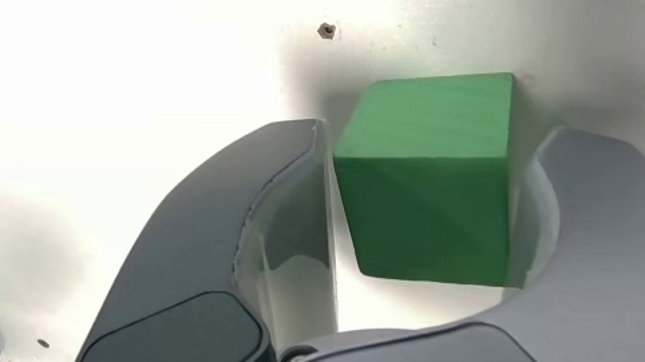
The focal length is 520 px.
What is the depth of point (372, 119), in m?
0.130
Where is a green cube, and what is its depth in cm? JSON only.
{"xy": [430, 179], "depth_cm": 11.3}
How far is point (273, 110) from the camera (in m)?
0.171
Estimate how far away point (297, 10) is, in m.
0.147
